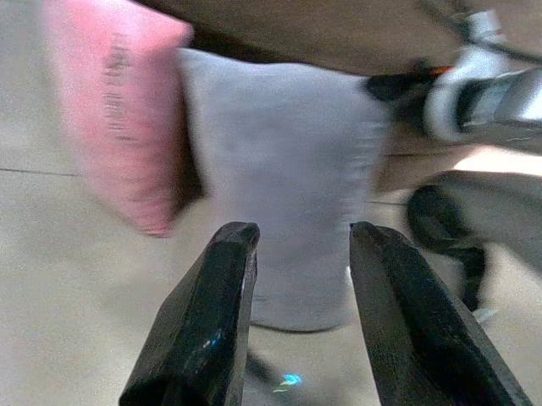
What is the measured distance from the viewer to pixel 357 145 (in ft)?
1.228

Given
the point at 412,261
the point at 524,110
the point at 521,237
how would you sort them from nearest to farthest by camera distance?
1. the point at 412,261
2. the point at 524,110
3. the point at 521,237

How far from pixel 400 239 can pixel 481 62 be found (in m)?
0.313

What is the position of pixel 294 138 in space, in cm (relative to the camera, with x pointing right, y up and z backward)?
(2.0, 6.9, -36.3)

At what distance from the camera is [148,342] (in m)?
0.061

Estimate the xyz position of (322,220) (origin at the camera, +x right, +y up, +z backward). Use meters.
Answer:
(0.057, -0.020, -0.415)

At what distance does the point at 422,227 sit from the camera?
0.418m

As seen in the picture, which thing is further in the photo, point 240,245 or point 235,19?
point 235,19

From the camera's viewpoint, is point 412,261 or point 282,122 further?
point 282,122

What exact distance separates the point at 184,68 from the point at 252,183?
0.521ft

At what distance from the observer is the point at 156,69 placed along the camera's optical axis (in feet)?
1.300

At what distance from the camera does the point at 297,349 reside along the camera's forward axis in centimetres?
55.4

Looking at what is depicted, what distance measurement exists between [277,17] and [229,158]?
0.166 m

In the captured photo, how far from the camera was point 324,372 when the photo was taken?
0.540 meters

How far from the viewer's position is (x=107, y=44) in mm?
397

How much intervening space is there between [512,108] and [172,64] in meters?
0.343

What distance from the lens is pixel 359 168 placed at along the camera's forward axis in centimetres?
39.0

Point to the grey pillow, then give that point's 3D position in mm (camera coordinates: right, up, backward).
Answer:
(283, 178), at (9, 28, -382)
